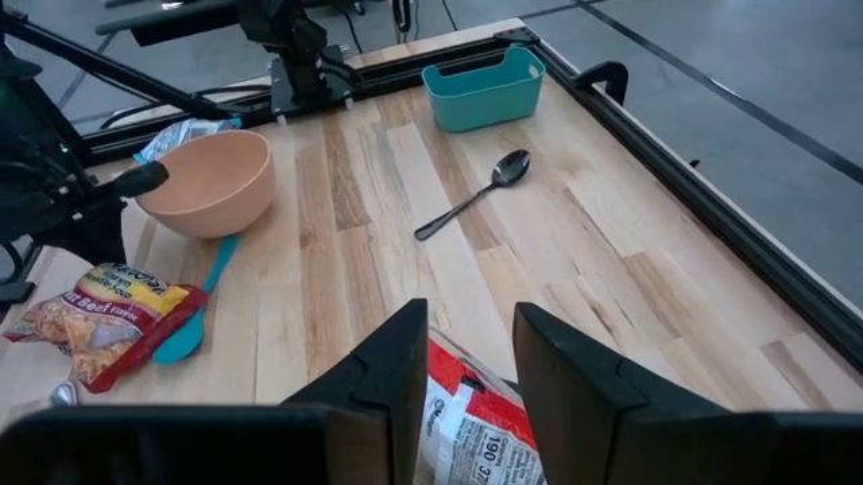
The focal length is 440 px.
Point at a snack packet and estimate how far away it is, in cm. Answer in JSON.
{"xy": [478, 445], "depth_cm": 20.6}
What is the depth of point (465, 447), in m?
0.21
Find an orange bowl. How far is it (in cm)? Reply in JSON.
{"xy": [213, 155], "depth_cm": 53.8}
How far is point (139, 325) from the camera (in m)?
0.39
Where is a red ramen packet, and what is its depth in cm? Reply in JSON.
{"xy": [112, 318], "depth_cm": 38.3}
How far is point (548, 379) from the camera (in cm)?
8.0
